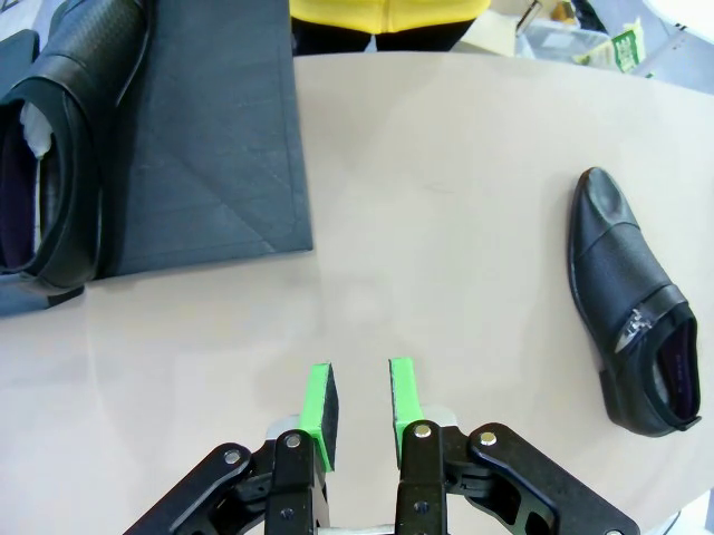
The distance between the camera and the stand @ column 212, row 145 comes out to 26 centimeters.
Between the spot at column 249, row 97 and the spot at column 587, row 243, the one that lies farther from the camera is the spot at column 587, row 243.
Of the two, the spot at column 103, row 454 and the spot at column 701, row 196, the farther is the spot at column 701, row 196.
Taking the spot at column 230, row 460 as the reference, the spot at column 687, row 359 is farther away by 19 centimeters.
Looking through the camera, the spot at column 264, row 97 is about 26 centimeters away.
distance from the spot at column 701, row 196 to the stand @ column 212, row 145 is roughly 58 centimeters
